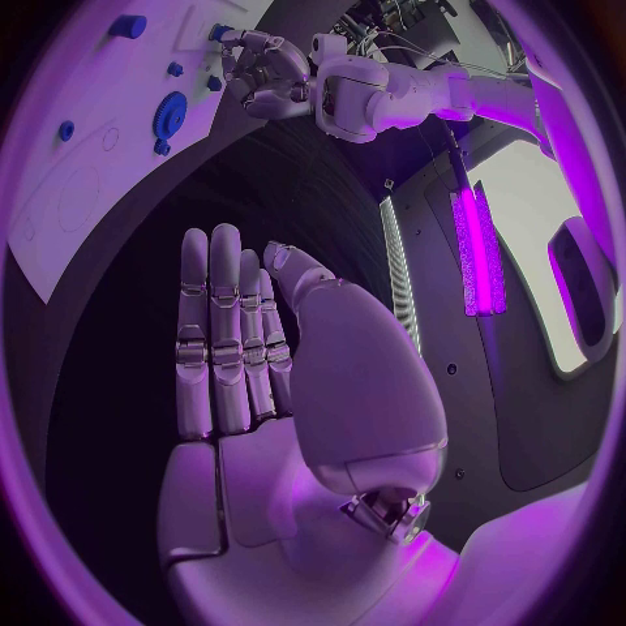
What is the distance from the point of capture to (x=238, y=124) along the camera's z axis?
36.8cm

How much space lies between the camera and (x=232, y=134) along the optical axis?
384mm

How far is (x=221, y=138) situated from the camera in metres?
0.342
